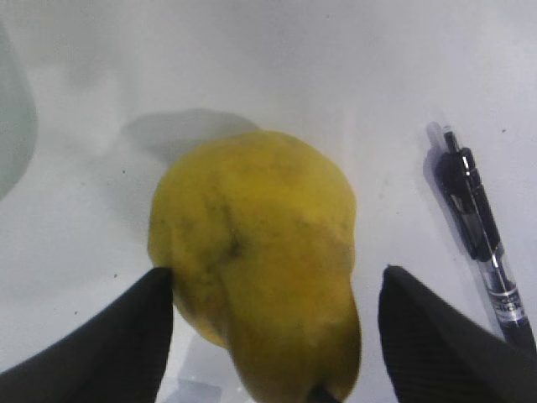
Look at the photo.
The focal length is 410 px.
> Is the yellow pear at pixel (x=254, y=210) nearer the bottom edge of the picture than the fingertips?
no
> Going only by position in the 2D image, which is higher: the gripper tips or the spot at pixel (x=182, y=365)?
the gripper tips
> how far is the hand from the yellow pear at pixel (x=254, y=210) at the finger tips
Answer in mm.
31 millimetres
